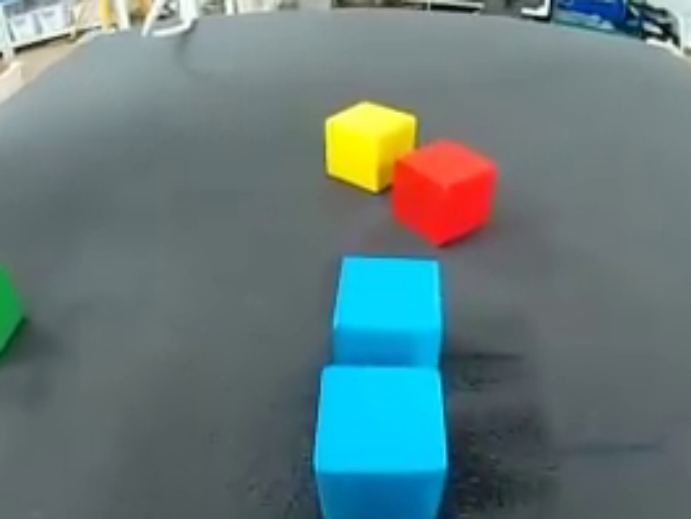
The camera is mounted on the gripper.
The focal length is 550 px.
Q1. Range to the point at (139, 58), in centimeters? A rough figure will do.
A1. Roughly 47 cm.

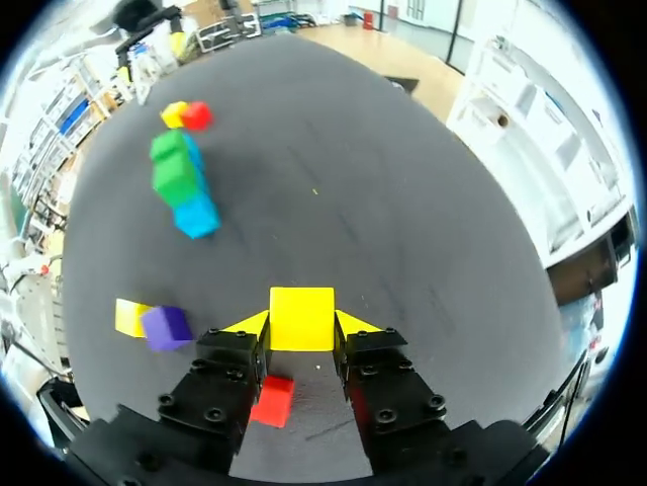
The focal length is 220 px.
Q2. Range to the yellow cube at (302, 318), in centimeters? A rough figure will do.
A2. Roughly 10 cm.

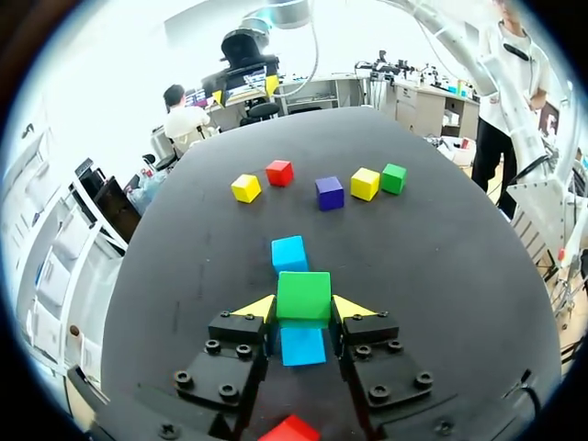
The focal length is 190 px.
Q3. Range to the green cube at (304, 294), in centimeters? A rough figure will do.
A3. Roughly 11 cm.

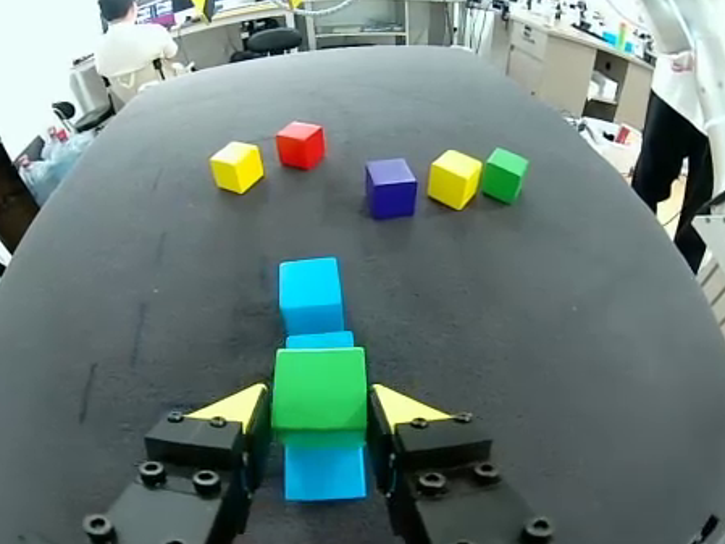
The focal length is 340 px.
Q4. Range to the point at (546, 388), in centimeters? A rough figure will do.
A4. Roughly 16 cm.

